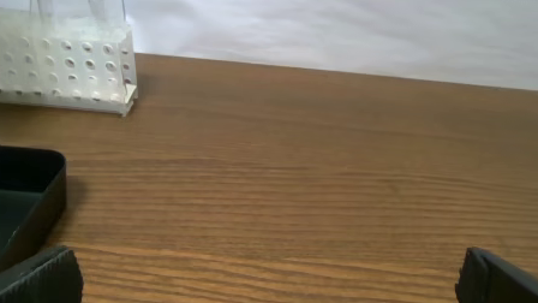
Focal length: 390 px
Panning which way, left or right, would be sensible if you want the rack seen at [43, 73] centred in the shot?

left

If only the right half of the picture were kept, would the part of the rack seen at [43, 73] be cropped out?

yes

